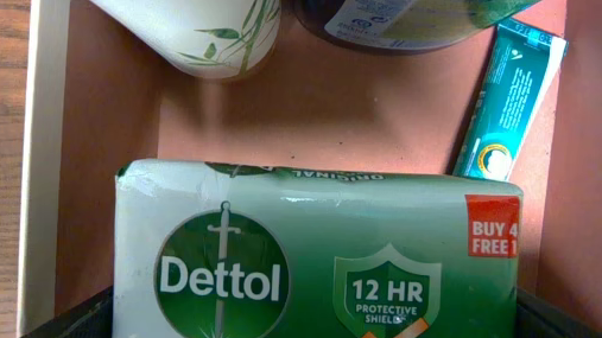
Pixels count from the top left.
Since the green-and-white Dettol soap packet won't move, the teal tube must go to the left in the image to meet it.
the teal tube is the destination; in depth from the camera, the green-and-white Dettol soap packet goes farther
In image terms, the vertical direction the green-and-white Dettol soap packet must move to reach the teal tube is up.
